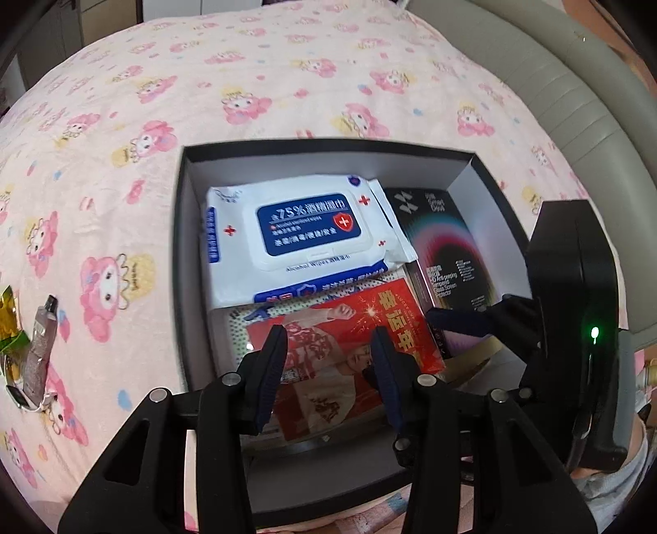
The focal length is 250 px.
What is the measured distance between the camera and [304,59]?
389mm

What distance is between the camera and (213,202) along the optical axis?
17.5 centimetres

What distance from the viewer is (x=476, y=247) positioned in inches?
10.24

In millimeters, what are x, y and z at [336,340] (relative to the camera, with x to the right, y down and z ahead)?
(7, 52, 179)

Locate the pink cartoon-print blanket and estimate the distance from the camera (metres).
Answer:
(288, 82), 0.344 metres

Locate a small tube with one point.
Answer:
(39, 345)

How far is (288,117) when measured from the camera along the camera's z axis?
31.1 centimetres

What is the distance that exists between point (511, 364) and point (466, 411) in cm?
21.9

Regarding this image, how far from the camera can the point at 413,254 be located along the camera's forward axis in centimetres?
20.4

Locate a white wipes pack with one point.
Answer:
[296, 234]

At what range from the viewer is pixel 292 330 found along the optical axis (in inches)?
6.97

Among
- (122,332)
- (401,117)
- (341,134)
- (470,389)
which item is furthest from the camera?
(401,117)

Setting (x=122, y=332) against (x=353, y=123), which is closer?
(x=122, y=332)

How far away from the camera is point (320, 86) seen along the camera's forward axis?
0.354 meters

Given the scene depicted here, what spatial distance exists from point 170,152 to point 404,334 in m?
0.325

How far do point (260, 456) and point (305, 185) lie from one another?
0.760 feet

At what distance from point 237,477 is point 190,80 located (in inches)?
19.94

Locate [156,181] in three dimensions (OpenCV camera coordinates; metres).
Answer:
(-0.192, -0.098, 0.226)

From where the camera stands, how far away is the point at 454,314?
0.175m

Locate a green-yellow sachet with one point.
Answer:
(10, 325)

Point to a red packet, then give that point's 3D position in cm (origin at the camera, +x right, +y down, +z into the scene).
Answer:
(341, 349), at (1.0, 5.8, 17.7)

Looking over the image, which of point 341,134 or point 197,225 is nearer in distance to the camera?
point 197,225
